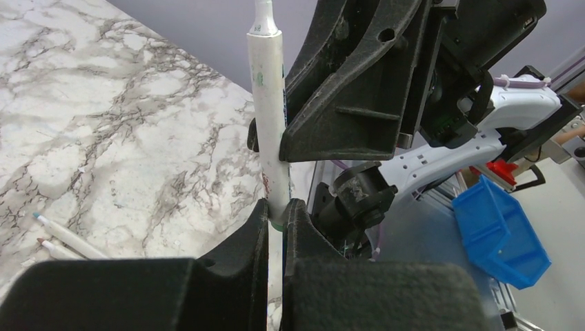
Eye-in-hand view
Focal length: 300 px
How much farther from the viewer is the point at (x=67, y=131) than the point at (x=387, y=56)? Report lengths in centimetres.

22.8

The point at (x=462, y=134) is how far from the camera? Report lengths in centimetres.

28.6

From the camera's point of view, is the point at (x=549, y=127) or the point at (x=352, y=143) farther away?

point at (x=549, y=127)

